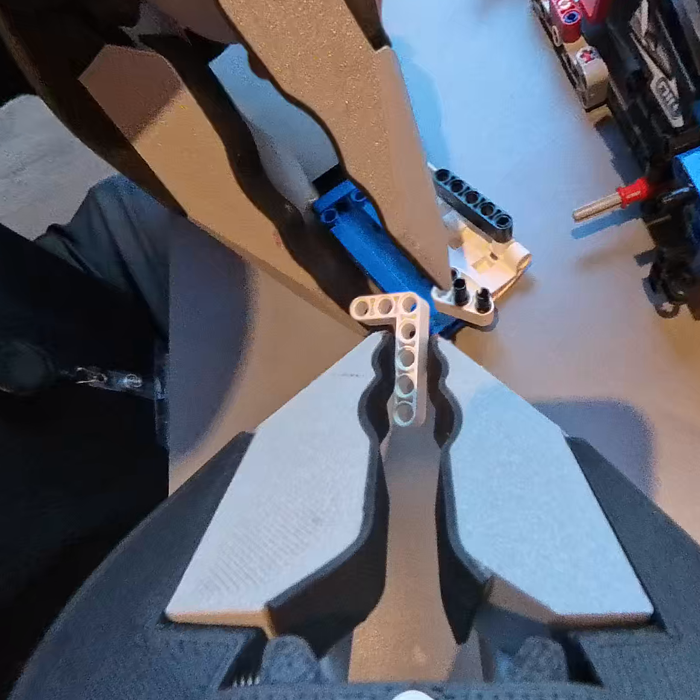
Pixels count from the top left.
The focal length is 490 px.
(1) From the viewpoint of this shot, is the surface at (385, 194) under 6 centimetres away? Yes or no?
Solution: No.
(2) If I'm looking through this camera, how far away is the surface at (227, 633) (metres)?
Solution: 0.062 metres.
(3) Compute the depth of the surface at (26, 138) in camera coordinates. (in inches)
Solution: 70.6 inches.
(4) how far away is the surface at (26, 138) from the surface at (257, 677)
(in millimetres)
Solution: 2124 millimetres.
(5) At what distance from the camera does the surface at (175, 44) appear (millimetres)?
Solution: 144 millimetres.
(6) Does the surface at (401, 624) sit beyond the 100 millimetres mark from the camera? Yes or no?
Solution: Yes.
